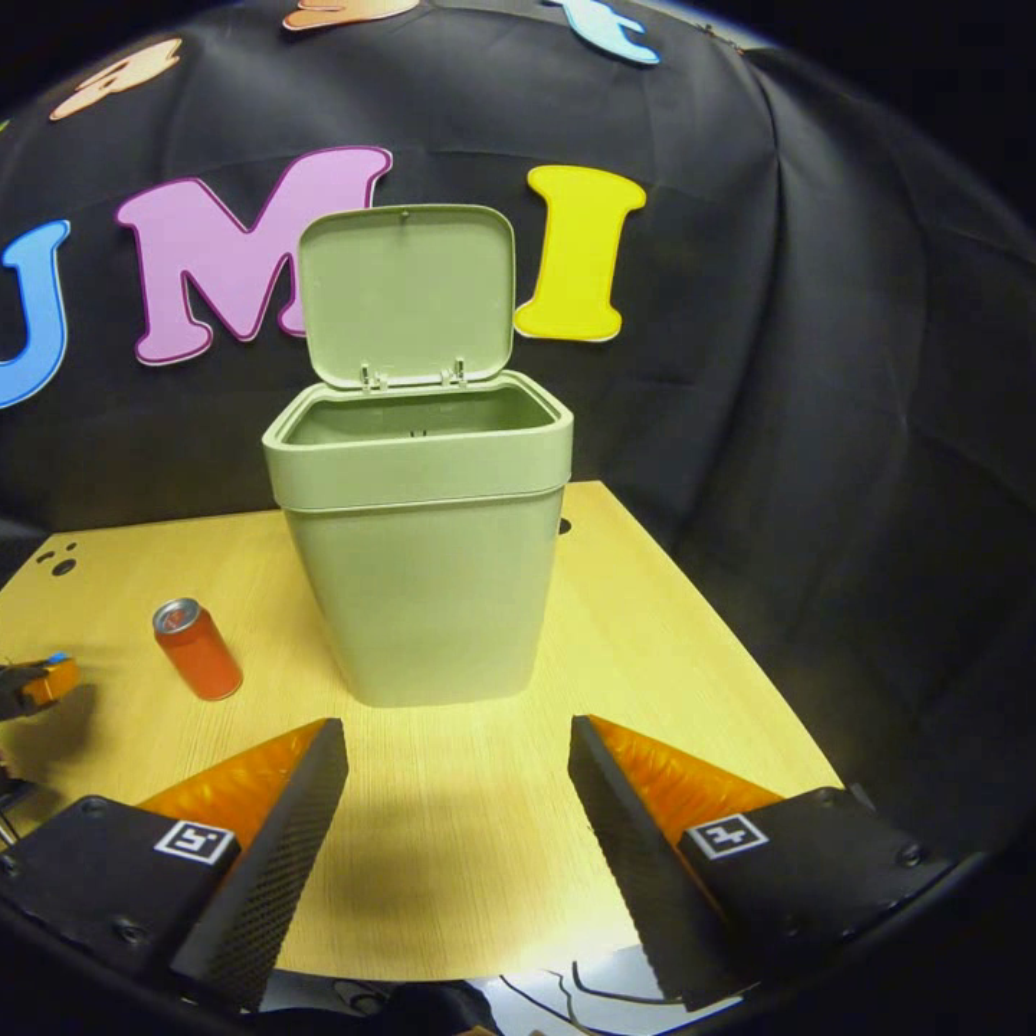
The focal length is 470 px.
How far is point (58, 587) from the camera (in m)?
0.58
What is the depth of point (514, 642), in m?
0.37
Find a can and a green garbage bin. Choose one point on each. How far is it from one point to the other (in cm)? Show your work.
Can: pixel (186, 630), depth ≈ 36.5 cm
Green garbage bin: pixel (416, 448), depth ≈ 25.5 cm
Offset in the image plane ≈ 26.9 cm
Depth offset = 36.5 − 25.5 = 11.0 cm
Distance = √(offset in the image plane² + depth offset²) = √(26.9² + 11.0²) = 29.1 cm
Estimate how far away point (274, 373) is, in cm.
55.5
